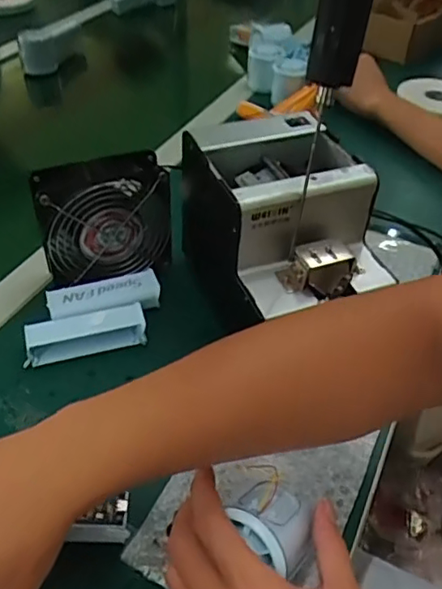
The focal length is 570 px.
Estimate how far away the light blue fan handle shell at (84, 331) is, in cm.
49.6
